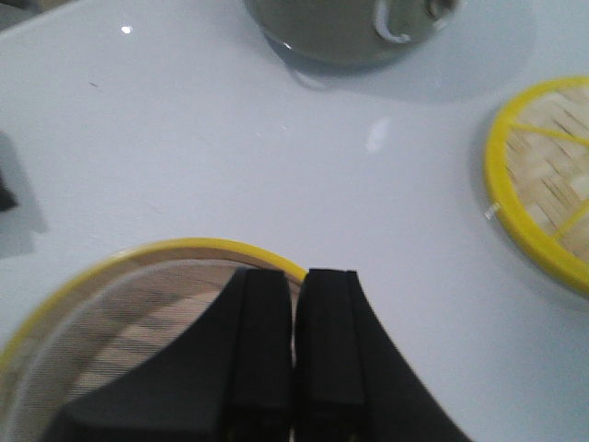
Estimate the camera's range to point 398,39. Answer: That's 44.4 centimeters.
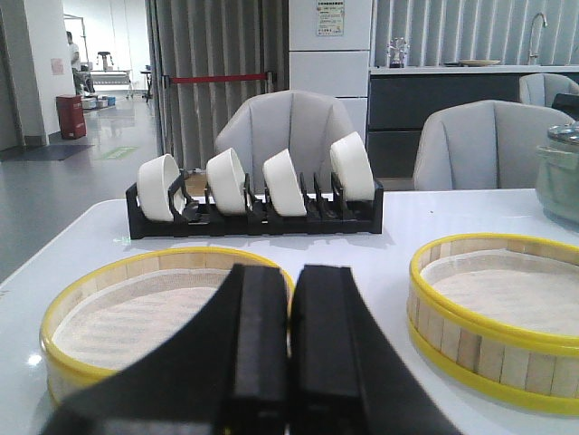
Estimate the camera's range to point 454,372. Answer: That's 38.9 centimeters.
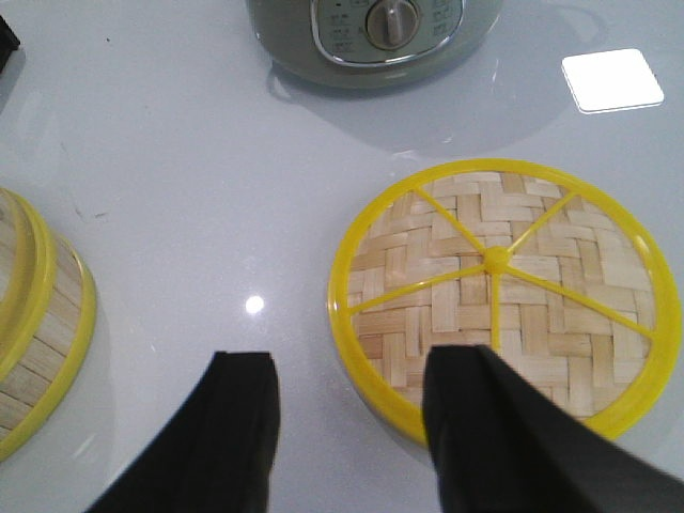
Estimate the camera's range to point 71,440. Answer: That's 34.4 centimeters.
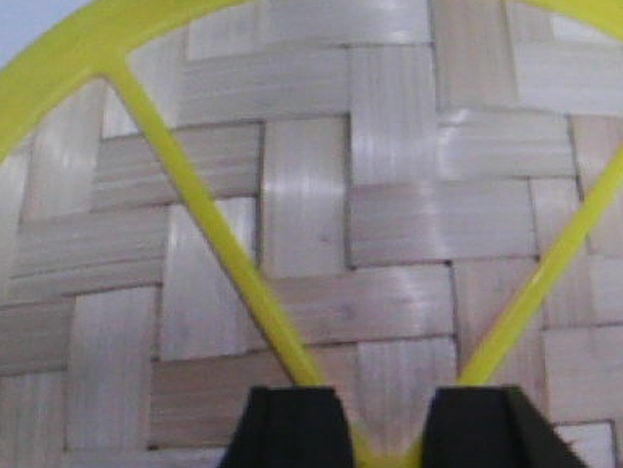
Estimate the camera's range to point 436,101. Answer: That's 15.0 centimeters.
